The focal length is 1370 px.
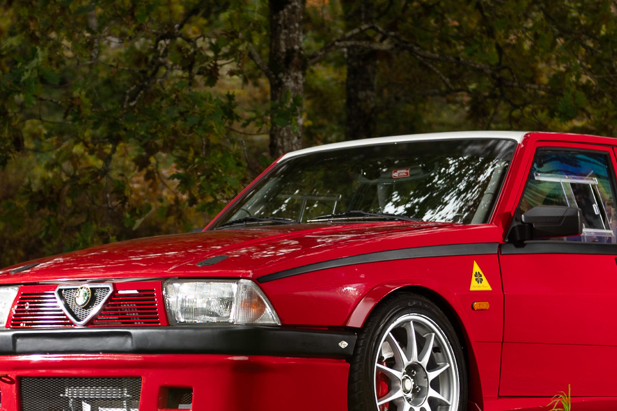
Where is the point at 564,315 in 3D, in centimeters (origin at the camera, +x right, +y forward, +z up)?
(117, 621, -50)

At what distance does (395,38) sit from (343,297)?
7.87 m

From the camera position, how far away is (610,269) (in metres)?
6.52

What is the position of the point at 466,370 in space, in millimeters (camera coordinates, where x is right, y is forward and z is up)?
(674, 5789, -707)

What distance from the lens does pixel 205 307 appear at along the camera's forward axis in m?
5.27

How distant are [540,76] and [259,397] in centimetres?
865

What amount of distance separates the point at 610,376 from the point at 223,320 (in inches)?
85.4

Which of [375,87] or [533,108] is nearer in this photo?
[533,108]

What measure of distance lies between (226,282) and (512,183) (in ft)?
5.65

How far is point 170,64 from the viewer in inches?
447

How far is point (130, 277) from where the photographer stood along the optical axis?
17.8 ft

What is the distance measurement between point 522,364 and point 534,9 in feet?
22.8

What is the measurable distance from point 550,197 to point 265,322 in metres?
1.97

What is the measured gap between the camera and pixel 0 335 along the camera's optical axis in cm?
576

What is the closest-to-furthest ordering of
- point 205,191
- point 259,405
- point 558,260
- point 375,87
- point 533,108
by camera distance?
1. point 259,405
2. point 558,260
3. point 205,191
4. point 533,108
5. point 375,87

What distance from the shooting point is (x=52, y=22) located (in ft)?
33.5

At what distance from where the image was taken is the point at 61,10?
10351 millimetres

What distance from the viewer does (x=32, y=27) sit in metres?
10.4

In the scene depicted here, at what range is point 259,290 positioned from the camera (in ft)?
17.0

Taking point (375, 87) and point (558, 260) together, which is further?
point (375, 87)

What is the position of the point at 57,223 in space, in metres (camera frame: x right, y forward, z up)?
(-1.85, 10.21, -0.14)

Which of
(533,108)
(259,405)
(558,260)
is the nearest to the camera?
(259,405)
